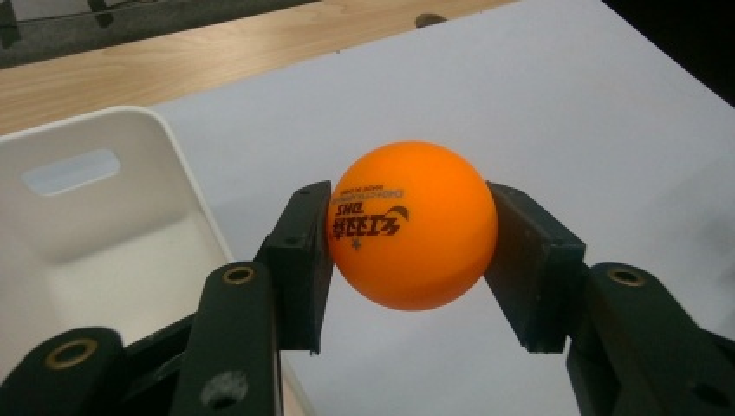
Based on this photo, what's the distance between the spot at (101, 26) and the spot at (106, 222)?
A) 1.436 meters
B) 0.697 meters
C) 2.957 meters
A) 1.436 meters
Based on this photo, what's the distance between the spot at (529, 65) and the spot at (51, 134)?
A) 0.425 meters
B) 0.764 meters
A) 0.425 meters
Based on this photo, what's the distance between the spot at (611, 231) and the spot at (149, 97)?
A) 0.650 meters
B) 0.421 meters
B) 0.421 meters
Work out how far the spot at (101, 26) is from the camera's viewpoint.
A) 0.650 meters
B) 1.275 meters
B) 1.275 meters
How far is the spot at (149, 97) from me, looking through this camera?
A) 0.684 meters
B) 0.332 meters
B) 0.332 meters
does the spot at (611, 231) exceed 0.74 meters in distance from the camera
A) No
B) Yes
A) No
